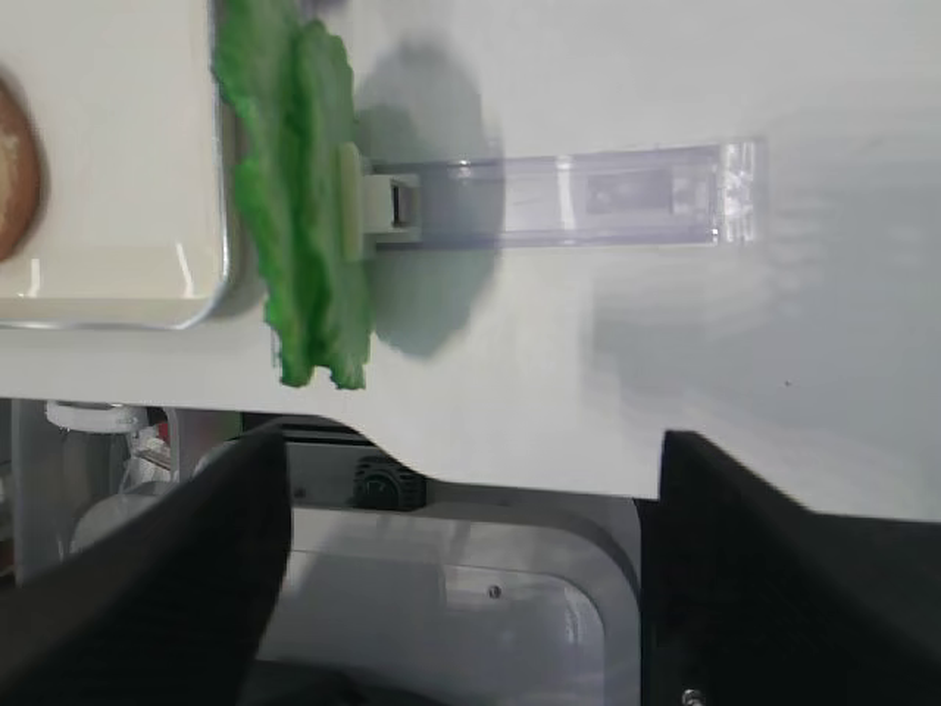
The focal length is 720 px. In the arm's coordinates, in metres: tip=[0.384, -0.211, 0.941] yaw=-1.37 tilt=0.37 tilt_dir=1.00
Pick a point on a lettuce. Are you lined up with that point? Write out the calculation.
Lettuce: pixel (303, 219)
Going straight down, the gripper lands at: (580, 345)
Gap right in the image ≈ -0.062 m
Gap up in the image ≈ 0.045 m
Image right, in the arm's axes = (cos(yaw), sin(yaw)) = (cos(-1.37), sin(-1.37)) = (0.199, -0.980)
Image up, in the arm's axes = (-sin(yaw), cos(yaw)) = (0.980, 0.199)
Move = gap right × image right + gap up × image up = -0.062 × (0.199, -0.980) + 0.045 × (0.980, 0.199) = (0.032, 0.070) m
Target = tip + move = (0.384, -0.211) + (0.032, 0.070) = (0.416, -0.141) m
Length of the move = √(0.032² + 0.070²) = 0.077 m
Lined up (within 0.02 m)? 0.077 ≥ 0.02, so no
